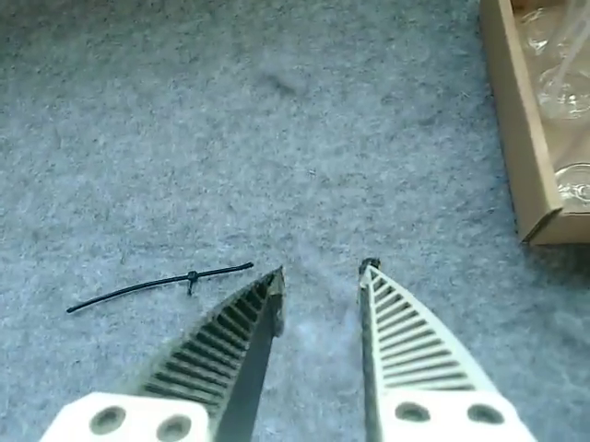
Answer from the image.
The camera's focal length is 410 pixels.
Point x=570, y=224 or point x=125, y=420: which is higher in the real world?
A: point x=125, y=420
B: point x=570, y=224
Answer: A
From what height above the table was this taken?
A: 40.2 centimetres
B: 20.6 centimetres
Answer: B
